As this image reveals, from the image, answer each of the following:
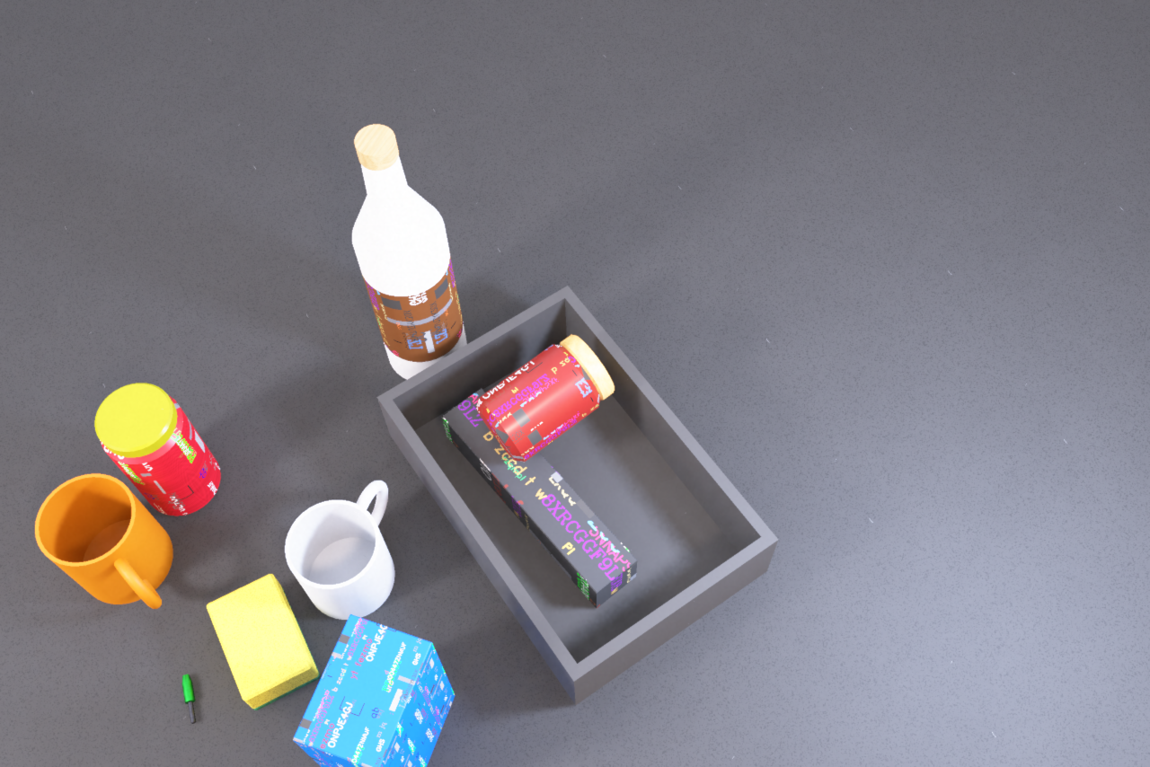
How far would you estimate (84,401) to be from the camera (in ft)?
3.615

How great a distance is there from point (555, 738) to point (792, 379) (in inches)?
15.57

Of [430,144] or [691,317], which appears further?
[430,144]

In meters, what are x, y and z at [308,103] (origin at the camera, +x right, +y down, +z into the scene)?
(-0.290, -0.304, 1.275)

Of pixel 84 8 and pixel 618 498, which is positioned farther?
pixel 84 8

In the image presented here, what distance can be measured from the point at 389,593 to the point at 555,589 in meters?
0.142

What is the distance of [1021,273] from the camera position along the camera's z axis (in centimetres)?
115.2

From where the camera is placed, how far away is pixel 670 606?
0.918 m

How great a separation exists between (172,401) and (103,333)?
22.0cm

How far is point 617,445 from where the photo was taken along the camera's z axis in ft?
3.499

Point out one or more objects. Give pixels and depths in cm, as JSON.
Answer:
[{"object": "jar", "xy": [157, 448], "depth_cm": 94.1}, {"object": "bottle", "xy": [404, 260], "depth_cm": 93.7}]

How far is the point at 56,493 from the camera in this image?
954 millimetres

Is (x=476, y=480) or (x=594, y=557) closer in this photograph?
(x=594, y=557)

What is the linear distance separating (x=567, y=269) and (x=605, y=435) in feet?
0.617

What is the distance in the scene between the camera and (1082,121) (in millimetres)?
1243

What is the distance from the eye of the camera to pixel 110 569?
94.4 centimetres

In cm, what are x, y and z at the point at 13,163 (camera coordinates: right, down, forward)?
(-59.6, -23.4, 124.3)

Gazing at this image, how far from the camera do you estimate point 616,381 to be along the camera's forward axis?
1057mm
